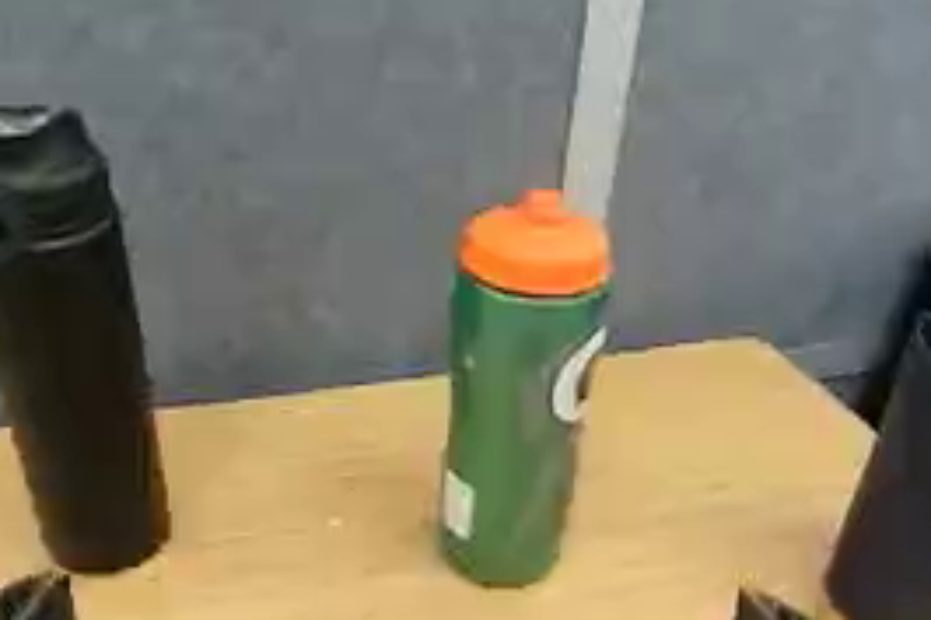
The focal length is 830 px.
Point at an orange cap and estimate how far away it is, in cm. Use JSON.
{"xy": [533, 246], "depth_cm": 37.4}
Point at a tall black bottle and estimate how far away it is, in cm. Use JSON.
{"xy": [29, 211], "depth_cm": 35.2}
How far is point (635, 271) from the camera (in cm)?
69.8
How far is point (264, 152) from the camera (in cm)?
56.1
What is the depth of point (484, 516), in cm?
45.1
